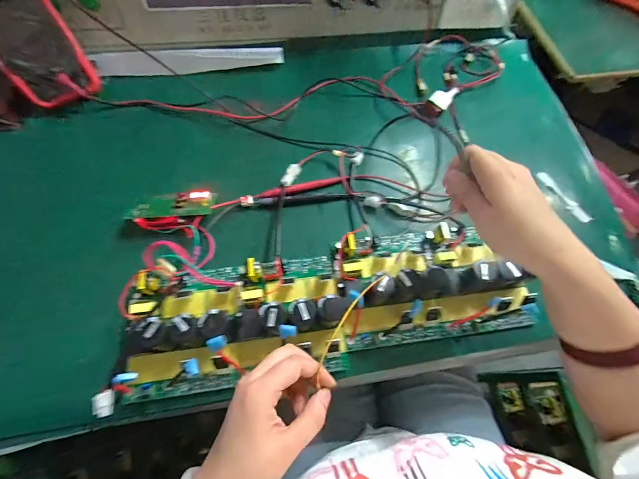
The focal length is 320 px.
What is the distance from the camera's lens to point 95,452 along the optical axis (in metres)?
0.530

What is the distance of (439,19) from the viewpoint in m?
0.524

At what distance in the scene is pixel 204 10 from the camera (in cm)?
50.1

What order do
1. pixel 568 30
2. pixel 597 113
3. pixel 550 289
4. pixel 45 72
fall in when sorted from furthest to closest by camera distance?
pixel 597 113 > pixel 568 30 > pixel 45 72 > pixel 550 289

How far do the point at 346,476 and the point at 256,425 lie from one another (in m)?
0.084

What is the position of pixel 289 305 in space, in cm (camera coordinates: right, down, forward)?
(-3.1, 7.1, 34.5)

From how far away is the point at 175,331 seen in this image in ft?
1.099

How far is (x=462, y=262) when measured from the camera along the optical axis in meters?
0.414

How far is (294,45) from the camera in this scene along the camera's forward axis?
0.534 meters

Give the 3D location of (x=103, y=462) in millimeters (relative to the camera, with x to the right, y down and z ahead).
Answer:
(-342, 355, 537)

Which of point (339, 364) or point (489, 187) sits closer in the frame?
point (489, 187)

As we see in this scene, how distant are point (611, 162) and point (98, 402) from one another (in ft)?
5.119

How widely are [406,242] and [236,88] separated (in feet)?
1.364

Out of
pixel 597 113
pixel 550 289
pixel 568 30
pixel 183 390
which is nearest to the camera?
pixel 550 289

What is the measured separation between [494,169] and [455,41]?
1.339 ft

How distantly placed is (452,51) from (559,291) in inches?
18.49

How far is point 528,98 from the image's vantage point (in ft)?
1.785

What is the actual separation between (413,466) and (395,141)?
1.426 feet

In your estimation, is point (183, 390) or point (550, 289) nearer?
point (550, 289)

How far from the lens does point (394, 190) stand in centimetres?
45.4

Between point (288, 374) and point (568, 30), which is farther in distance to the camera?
point (568, 30)

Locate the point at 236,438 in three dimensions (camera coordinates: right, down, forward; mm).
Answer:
(-63, 154, 254)

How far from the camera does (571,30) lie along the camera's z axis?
0.748 m
